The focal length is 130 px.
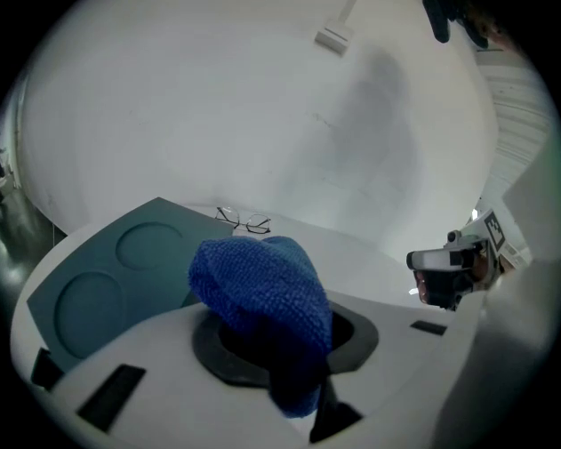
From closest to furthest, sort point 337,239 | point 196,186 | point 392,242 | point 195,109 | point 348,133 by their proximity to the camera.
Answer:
point 195,109 → point 348,133 → point 196,186 → point 337,239 → point 392,242

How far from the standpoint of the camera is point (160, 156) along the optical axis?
0.30 meters

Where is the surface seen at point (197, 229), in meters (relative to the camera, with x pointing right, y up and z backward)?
(-0.113, -0.008, -0.166)

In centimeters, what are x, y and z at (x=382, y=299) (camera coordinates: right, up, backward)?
(26.2, -19.3, -27.1)

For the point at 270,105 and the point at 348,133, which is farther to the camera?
the point at 348,133

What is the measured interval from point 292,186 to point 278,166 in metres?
0.07

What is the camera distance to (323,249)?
1.205ft

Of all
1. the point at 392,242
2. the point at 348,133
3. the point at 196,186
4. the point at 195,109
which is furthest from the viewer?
the point at 392,242

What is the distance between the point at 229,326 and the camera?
6.0 centimetres

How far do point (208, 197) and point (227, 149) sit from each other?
0.16 metres

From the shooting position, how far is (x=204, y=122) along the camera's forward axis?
10.75 inches

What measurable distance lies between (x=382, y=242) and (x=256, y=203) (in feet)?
2.06

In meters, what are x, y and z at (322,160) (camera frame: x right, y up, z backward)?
(0.123, 0.188, -0.361)

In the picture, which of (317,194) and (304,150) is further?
(317,194)

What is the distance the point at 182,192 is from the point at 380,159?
2.179 ft

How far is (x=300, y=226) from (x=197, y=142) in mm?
398

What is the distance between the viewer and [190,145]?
11.77 inches

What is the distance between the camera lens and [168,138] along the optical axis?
0.901 ft

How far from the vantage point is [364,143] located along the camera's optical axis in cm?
33.7

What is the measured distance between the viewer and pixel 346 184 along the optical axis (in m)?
0.41

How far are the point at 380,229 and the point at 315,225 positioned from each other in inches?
13.09

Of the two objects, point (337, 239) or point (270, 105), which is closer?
point (270, 105)

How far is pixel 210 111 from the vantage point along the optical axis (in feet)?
0.85
